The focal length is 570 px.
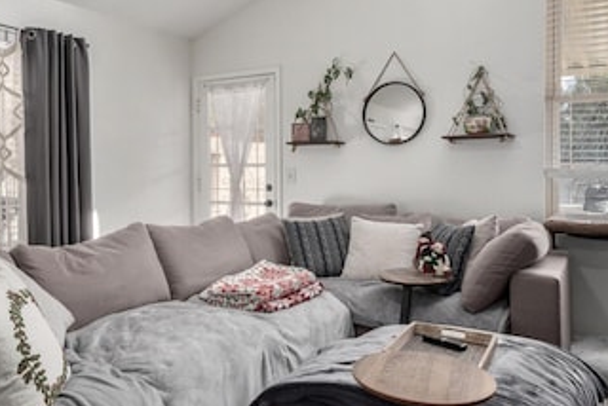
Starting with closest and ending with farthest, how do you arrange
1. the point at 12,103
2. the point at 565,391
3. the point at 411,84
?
1. the point at 565,391
2. the point at 12,103
3. the point at 411,84

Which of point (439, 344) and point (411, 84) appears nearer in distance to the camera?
point (439, 344)

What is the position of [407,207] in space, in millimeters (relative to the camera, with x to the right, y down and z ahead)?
(751, 25, 4481)

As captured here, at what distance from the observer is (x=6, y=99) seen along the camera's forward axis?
3396 mm

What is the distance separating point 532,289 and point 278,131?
246 cm

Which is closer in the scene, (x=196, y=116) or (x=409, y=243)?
(x=409, y=243)

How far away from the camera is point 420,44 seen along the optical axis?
14.2 ft

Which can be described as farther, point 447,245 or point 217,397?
point 447,245

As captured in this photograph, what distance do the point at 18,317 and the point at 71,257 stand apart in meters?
1.07

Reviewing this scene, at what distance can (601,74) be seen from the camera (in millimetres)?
3938

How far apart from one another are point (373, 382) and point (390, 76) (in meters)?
3.18

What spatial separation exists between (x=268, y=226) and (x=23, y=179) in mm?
1716

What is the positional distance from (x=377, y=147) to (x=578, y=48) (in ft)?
4.79

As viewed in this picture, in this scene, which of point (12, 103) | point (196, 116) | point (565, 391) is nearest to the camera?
point (565, 391)

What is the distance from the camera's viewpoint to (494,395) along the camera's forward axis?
1797 mm

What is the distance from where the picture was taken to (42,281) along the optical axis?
238 centimetres

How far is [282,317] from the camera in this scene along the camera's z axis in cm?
290

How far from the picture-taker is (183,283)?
3136mm

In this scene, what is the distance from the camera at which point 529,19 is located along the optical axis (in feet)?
13.3

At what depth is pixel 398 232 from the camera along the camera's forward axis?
3872mm

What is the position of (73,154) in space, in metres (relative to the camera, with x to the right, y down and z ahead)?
(-1.62, -0.34, 3.78)

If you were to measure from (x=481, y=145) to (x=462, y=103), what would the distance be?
0.32 metres

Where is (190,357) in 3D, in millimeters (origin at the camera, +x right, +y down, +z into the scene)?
(-440, 587, 2156)
